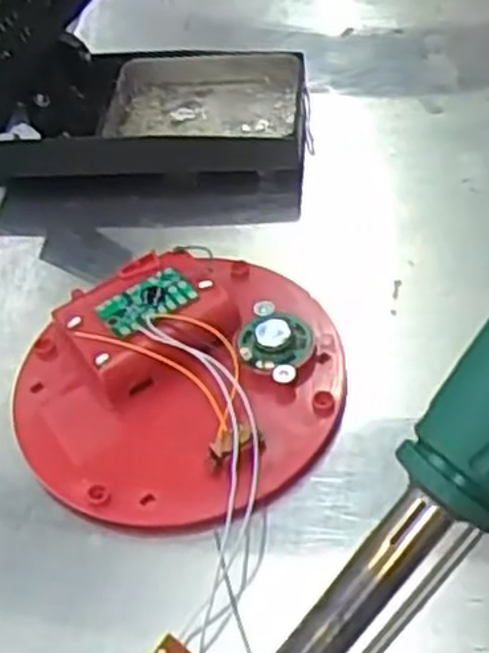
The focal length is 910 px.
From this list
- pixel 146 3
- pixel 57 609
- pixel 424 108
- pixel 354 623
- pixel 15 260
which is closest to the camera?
pixel 354 623

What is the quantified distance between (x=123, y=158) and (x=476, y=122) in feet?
0.573

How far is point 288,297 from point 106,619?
14.3 centimetres

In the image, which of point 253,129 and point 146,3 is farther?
point 146,3

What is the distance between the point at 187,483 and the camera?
319mm

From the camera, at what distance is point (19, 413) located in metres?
0.351

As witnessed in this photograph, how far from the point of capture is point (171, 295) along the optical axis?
14.03 inches

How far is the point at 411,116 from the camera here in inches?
17.93

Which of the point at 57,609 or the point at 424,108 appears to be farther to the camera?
the point at 424,108

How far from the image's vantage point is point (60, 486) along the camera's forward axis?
325mm

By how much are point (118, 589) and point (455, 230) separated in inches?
8.10

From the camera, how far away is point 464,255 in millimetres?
383

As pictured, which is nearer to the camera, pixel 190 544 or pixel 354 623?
pixel 354 623

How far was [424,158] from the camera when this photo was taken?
1.415 feet

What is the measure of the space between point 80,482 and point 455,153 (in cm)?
23.5

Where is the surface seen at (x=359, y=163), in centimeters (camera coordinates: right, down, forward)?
(6.2, -8.8, 48.5)

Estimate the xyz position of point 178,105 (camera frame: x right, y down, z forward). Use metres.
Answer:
(-0.034, -0.115, 0.471)

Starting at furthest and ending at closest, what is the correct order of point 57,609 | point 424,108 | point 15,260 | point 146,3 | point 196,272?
point 146,3 → point 424,108 → point 15,260 → point 196,272 → point 57,609

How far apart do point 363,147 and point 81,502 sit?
0.253m

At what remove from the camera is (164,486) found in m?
0.320

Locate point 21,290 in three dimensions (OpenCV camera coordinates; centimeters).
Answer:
(-9.7, -1.6, 40.5)

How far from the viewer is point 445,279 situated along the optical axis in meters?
0.377

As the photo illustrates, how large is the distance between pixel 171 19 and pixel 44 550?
397mm
